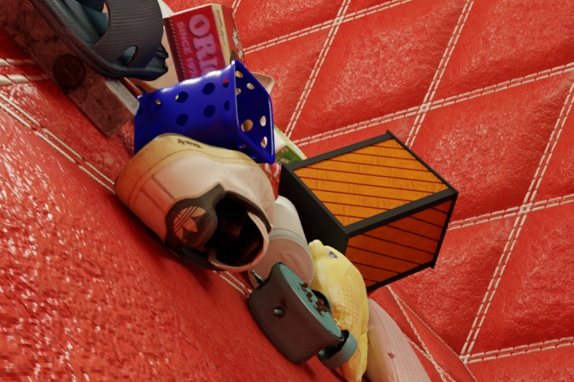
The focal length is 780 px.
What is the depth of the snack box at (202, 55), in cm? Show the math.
Edge pixels: (171, 15), (277, 195)
True span across the view ≈ 23.4 cm
Span in the image = √((277 - 171)² + (195 - 15)²) = 209 px
Distance = focal length · true span / span in the image = 780 · 23.4 / 209 = 87.3 cm
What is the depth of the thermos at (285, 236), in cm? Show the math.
Edge pixels: (286, 198), (255, 286)
True span across the view ≈ 10.5 cm
Span in the image = √((286 - 255)² + (286 - 198)²) = 93 px
Distance = focal length · true span / span in the image = 780 · 10.5 / 93 = 88.1 cm
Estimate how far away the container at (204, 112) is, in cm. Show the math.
Edge pixels: (135, 113), (273, 113)
True span across the view ≈ 13.4 cm
Span in the image = 273 - 135 = 138 px
Distance = focal length · true span / span in the image = 780 · 13.4 / 138 = 75.7 cm
